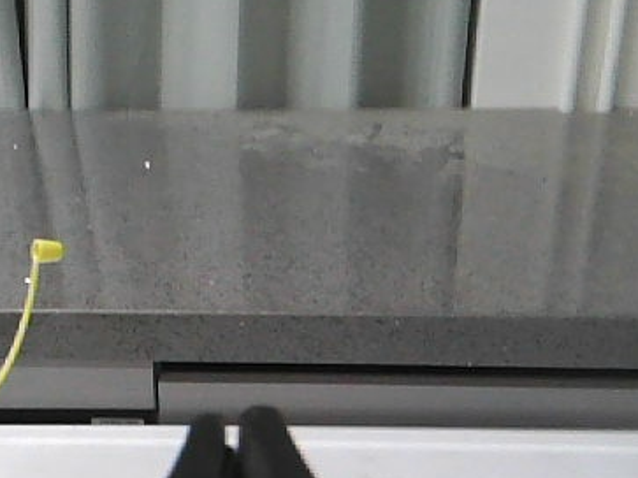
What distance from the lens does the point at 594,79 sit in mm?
1160

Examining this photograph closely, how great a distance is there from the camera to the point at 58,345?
1.918 ft

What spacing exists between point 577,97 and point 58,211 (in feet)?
2.343

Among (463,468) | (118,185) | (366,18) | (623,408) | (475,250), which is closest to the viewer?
(463,468)

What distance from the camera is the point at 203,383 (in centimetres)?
61.8

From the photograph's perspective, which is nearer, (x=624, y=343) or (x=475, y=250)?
(x=624, y=343)

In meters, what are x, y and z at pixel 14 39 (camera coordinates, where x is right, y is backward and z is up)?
(-0.403, -1.122, 0.265)

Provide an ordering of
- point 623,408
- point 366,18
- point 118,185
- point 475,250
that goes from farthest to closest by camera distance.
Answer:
point 366,18 → point 118,185 → point 475,250 → point 623,408

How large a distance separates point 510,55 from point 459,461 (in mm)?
697

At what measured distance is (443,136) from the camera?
1.029 meters

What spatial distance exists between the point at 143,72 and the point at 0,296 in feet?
2.146

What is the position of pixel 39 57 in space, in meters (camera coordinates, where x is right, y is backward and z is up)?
(-0.370, -1.122, 0.242)

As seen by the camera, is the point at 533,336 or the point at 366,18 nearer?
the point at 533,336

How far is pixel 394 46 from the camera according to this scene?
1.178 meters

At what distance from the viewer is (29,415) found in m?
0.622

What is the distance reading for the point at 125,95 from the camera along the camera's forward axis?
3.880 feet

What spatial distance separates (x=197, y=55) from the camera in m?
1.169

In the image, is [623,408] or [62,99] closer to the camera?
[623,408]

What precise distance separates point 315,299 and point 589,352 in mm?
185

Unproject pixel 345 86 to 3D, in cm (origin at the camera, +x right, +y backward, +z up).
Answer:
(3.5, -116.9, 20.4)

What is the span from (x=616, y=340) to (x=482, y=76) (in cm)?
63.4

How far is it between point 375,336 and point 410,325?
0.024 metres

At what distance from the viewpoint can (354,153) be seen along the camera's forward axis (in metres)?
0.951
